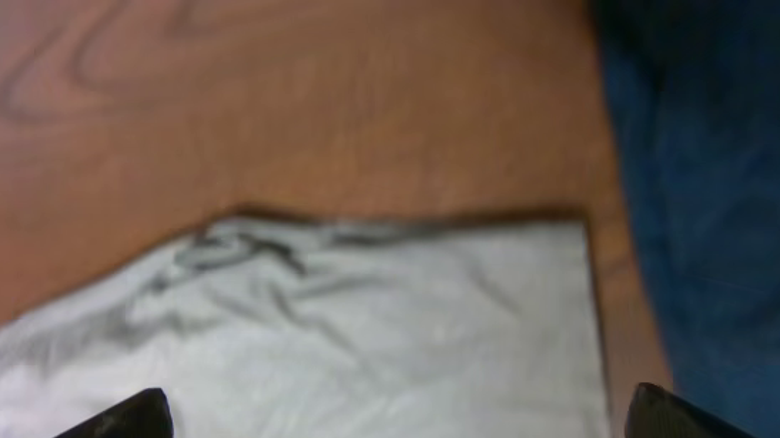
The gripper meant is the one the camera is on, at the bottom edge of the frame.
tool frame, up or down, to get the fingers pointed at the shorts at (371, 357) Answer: down
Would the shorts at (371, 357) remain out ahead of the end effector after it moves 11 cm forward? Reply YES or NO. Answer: YES
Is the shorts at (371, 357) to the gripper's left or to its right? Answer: left
